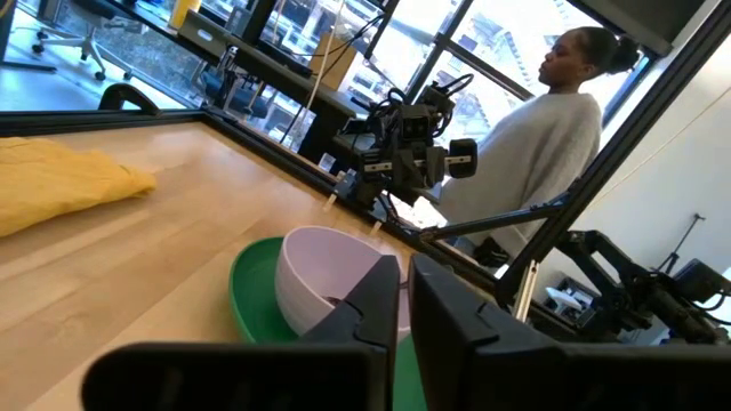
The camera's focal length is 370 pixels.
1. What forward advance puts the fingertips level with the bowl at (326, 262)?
Along where the gripper points, the separation between its tips and the bowl at (326, 262) is 27.2 centimetres.
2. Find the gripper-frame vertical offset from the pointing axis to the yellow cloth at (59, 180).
The up/down offset of the yellow cloth at (59, 180) from the tool axis, in gripper coordinates, is 3.5 centimetres down.
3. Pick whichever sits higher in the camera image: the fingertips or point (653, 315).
The fingertips are higher in the camera image.
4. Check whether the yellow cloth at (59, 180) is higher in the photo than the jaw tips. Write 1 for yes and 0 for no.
1.
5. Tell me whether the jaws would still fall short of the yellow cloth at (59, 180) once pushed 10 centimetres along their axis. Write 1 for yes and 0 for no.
1
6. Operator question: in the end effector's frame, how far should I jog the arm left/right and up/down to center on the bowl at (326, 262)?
The in-plane displacement from the gripper axis to the bowl at (326, 262) amounts to 5.9 centimetres to the left and 14.1 centimetres down.
